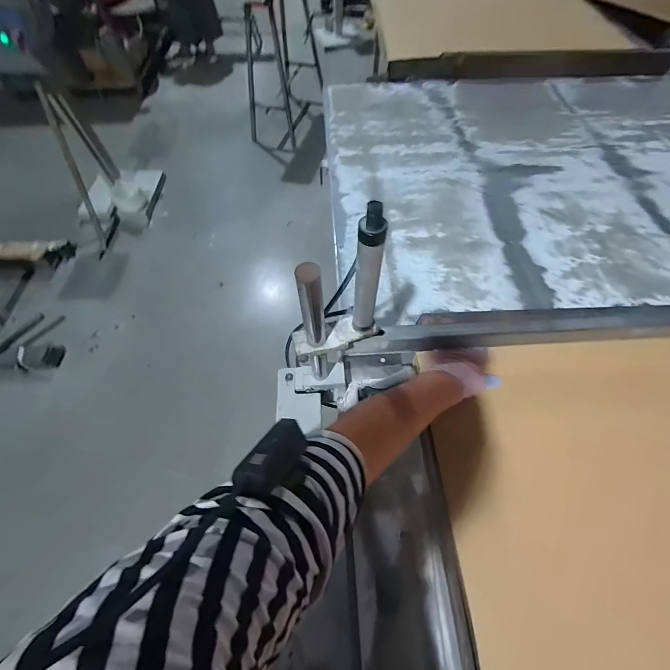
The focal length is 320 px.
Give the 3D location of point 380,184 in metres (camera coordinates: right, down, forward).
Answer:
(0.137, -0.450, 0.959)

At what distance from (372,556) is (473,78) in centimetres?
165.6

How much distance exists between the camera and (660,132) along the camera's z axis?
3.621ft

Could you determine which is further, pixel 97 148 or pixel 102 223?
pixel 102 223

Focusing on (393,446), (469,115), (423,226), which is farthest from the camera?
(469,115)

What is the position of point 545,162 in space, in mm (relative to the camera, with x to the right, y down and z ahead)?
(660, -541, 1001)

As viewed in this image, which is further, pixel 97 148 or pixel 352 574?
pixel 97 148

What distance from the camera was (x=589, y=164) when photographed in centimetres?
99.1

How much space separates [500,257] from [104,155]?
2214mm

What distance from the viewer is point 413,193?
942mm

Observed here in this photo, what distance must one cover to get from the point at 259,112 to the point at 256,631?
2.863m

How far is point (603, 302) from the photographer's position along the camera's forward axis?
0.742 meters

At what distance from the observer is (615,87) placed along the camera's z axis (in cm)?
122.5

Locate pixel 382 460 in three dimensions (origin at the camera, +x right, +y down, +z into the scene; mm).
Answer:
(58, 150, 391)

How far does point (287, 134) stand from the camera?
94.55 inches

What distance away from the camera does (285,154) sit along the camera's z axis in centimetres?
247.4

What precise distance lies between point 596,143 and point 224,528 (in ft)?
4.792

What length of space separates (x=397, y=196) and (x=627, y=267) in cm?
60.0

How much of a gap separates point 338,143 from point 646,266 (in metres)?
0.936

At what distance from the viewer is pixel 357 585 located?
499 millimetres

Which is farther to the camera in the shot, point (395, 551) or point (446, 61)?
point (446, 61)

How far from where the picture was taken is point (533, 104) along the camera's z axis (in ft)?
3.971

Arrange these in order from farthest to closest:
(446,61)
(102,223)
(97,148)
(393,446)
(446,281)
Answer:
(102,223), (97,148), (446,61), (446,281), (393,446)
